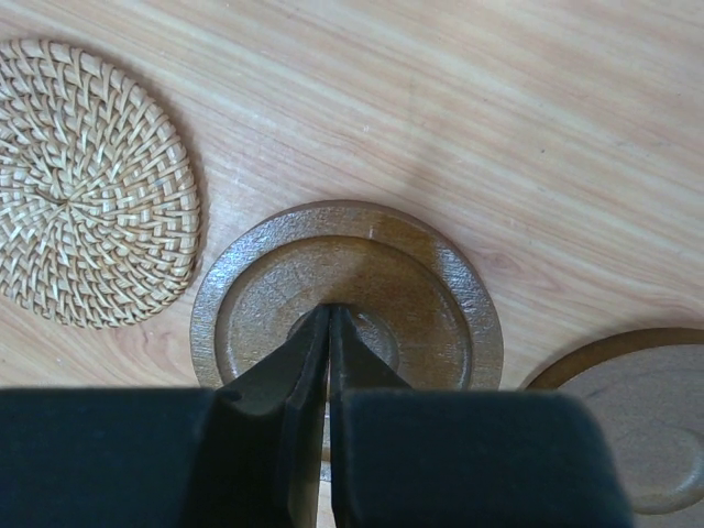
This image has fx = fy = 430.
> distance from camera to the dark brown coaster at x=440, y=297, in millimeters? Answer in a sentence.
Seen from the camera, the dark brown coaster at x=440, y=297 lies at a depth of 141 mm.
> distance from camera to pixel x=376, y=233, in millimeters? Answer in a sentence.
Seen from the camera, pixel x=376, y=233 lies at a depth of 137 mm.
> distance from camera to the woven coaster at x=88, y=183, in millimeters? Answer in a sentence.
Seen from the camera, the woven coaster at x=88, y=183 lies at a depth of 143 mm.
